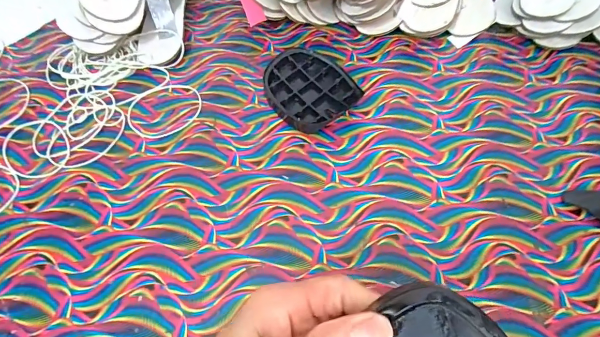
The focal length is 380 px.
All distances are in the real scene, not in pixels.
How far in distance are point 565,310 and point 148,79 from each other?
469 mm

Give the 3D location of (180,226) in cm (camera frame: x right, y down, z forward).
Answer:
(-11.0, 5.3, 34.9)

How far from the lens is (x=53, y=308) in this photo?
31.5cm

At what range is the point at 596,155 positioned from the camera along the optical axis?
38.0 cm

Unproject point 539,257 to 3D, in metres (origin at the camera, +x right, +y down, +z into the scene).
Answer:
(0.209, 0.078, 0.330)

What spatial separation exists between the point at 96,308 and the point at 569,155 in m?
0.465

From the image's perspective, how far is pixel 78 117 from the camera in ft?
1.363

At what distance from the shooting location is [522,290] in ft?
1.037

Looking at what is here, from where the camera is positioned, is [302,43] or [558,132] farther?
[302,43]

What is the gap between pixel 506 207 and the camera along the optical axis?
0.353 metres

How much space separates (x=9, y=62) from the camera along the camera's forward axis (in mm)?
466

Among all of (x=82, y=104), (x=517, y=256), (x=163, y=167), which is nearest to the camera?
(x=517, y=256)

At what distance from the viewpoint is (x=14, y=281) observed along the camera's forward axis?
32.7 centimetres

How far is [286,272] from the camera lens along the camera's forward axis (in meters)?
0.327

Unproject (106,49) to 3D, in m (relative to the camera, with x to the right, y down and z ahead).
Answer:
(-0.235, -0.144, 0.461)

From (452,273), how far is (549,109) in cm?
22.4

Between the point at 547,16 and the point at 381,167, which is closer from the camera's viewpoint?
the point at 381,167

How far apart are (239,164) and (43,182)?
197 millimetres

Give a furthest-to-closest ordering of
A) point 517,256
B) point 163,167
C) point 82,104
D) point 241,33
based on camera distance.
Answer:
point 241,33 > point 82,104 > point 163,167 > point 517,256

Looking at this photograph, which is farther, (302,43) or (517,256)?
(302,43)

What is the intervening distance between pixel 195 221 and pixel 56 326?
13.6 centimetres

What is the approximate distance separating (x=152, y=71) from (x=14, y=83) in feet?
0.537

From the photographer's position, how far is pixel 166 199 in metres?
0.362
